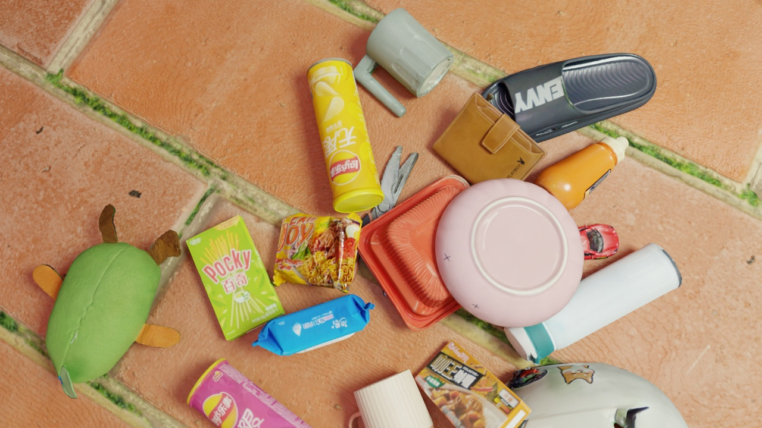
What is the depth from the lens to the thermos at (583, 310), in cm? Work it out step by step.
Edge pixels: (512, 345), (673, 259)
Physical size across the view ≈ 23.7 cm
Apparent size = sqrt((673 - 512)^2 + (345 - 259)^2) = 183 px
Focal length ≈ 550 px
Depth = focal length * physical size / apparent size = 550 * 23.7 / 183 = 71.2 cm
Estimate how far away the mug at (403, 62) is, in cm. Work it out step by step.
Edge pixels: (371, 31), (433, 89)
Physical size across the view ≈ 12.3 cm
Apparent size = sqrt((433 - 371)^2 + (89 - 31)^2) = 85 px
Depth = focal length * physical size / apparent size = 550 * 12.3 / 85 = 79.6 cm
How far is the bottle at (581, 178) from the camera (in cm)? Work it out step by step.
Edge pixels: (557, 199), (623, 136)
Physical size across the view ≈ 12.5 cm
Apparent size = sqrt((623 - 557)^2 + (199 - 136)^2) = 91 px
Depth = focal length * physical size / apparent size = 550 * 12.5 / 91 = 75.5 cm
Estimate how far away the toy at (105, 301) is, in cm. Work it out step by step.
Edge pixels: (107, 205), (105, 374)
Physical size across the view ≈ 22.9 cm
Apparent size = sqrt((107 - 105)^2 + (374 - 205)^2) = 169 px
Depth = focal length * physical size / apparent size = 550 * 22.9 / 169 = 74.5 cm
